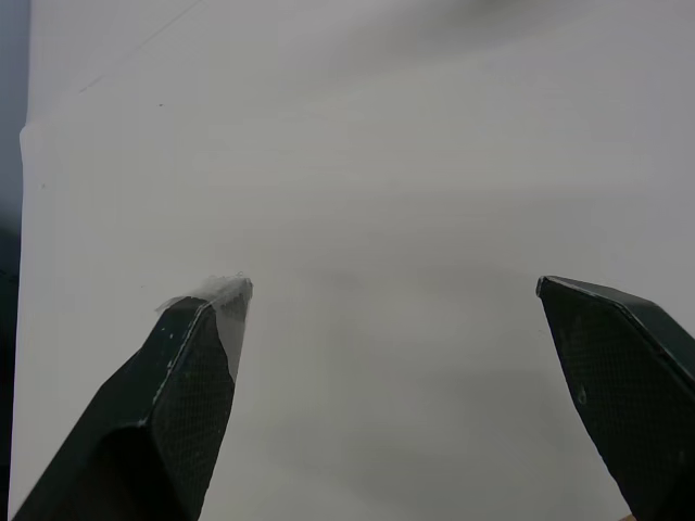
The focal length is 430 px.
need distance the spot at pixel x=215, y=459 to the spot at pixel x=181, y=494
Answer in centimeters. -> About 1.4 centimeters.
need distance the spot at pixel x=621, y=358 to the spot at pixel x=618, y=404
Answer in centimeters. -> About 0.8 centimeters.
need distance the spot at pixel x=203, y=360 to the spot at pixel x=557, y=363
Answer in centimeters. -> About 7.4 centimeters.
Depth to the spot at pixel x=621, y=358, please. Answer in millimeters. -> About 71 millimeters.
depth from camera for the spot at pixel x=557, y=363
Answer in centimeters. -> About 9.3 centimeters.
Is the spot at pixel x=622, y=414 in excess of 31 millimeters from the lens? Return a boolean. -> True
